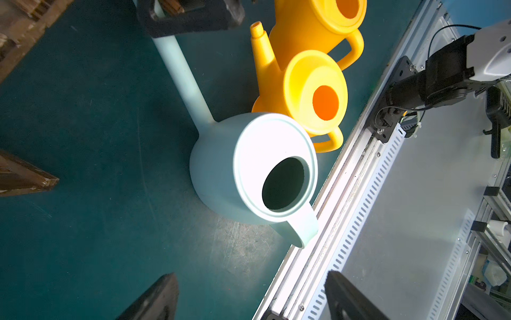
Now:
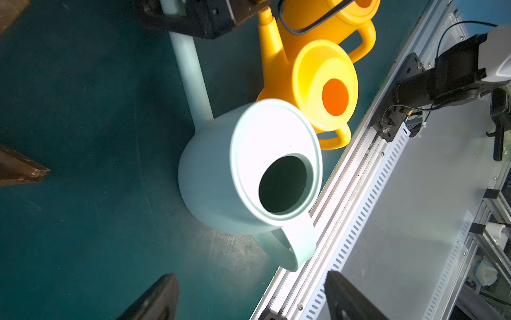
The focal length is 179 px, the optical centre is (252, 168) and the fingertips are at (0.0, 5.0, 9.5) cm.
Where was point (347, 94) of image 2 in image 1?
[337, 99]
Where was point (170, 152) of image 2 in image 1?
[171, 158]
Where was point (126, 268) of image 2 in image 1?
[130, 271]
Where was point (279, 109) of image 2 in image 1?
[277, 122]
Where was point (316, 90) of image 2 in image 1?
[306, 96]
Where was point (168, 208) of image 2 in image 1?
[169, 212]
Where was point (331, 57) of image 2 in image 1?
[320, 65]
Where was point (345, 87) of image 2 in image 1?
[334, 93]
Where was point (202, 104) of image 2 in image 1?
[202, 111]
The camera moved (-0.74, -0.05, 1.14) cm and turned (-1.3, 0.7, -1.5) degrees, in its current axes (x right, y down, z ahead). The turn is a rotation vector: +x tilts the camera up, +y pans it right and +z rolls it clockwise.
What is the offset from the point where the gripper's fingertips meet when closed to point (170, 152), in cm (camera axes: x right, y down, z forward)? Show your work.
Same point in image 1: (171, 158)
Lens distortion: small
Without the rotation = (171, 158) rotated by (1.3, -0.7, 1.5) degrees = (169, 152)
Shift in x = 169 - 170 = -1 px, too small to triangulate
Estimated depth ≈ 26.1 cm
Right of the camera ≈ -12.1 cm
Down from the camera ≈ -2.2 cm
Offset = (right, down, depth) - fingertips = (-12.1, -2.2, 26.1) - (0.0, 5.0, 9.5) = (-12.1, -7.2, 16.6) cm
If I closed now, would that point be between the fingertips? no
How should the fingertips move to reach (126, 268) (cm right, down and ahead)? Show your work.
Same point in image 1: (130, 271)
Lens distortion: small
Without the rotation = (130, 271) rotated by (1.3, -0.7, 1.5) degrees = (126, 263)
Shift in y = 263 - 268 = -5 px, too small to triangulate
Estimated depth ≈ 24.9 cm
Right of the camera ≈ -17.7 cm
Down from the camera ≈ 12.9 cm
Offset = (right, down, depth) - fingertips = (-17.7, 12.9, 24.9) - (0.0, 5.0, 9.5) = (-17.7, 7.9, 15.4) cm
If I closed now, would that point be between the fingertips? no
